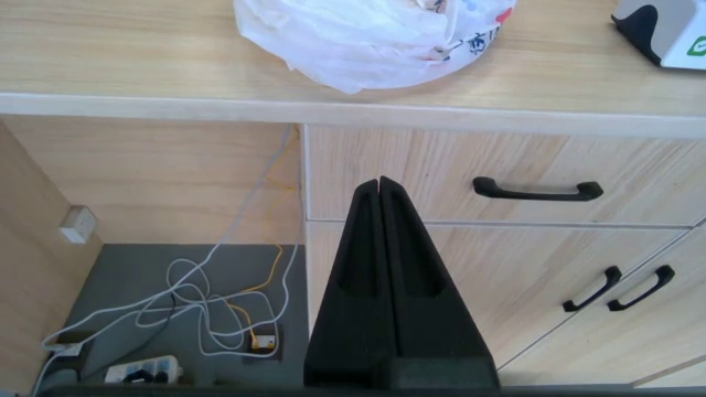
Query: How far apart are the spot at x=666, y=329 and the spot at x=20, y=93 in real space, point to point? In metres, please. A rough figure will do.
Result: roughly 0.93 metres
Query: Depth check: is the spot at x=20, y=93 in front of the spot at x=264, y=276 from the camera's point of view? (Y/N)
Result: Y
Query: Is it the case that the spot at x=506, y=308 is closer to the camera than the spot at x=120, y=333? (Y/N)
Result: Y
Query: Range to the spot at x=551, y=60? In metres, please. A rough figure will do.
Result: roughly 0.33 metres
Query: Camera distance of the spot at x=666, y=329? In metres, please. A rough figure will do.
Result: roughly 0.66 metres
